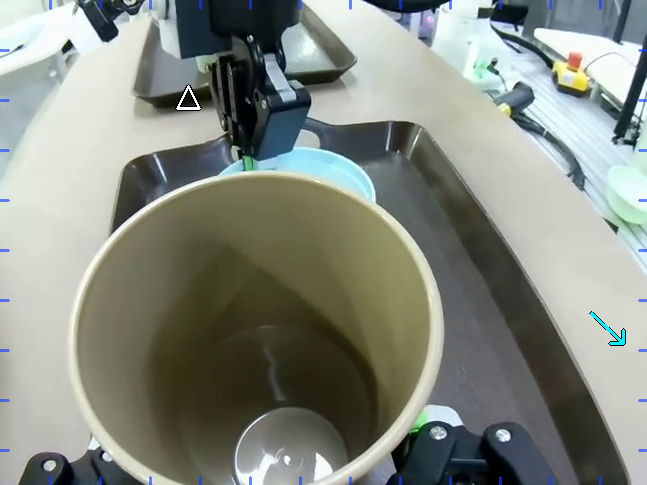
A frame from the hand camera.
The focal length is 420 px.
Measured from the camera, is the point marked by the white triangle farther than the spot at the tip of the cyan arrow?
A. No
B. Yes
B.
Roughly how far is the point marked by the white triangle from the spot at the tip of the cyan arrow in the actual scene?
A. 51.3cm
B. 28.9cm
A.
